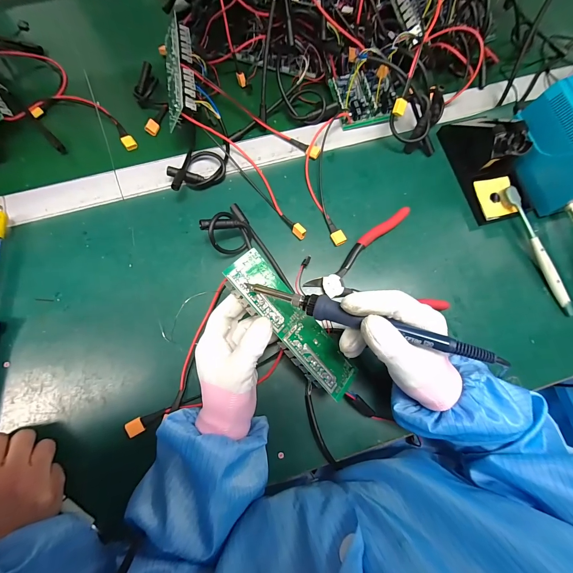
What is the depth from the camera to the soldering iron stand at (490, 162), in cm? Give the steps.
Edges: (480, 119), (480, 225)
Real size parallel to the image plane ~ 14.2 cm
Apparent size = 225 - 119 = 106 px
Focal length ~ 290 px
Depth = focal length * real size / apparent size = 290 * 14.2 / 106 = 38.8 cm
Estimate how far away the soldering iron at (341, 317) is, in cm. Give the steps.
Edges: (248, 283), (493, 363)
Real size parallel to the image plane ~ 21.6 cm
Apparent size = sqrt((493 - 248)**2 + (363 - 283)**2) = 258 px
Depth = focal length * real size / apparent size = 290 * 21.6 / 258 = 24.3 cm
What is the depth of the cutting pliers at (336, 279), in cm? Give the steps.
Edges: (302, 287), (448, 308)
Real size parallel to the image plane ~ 19.5 cm
Apparent size = sqrt((448 - 302)**2 + (308 - 287)**2) = 148 px
Depth = focal length * real size / apparent size = 290 * 19.5 / 148 = 38.2 cm
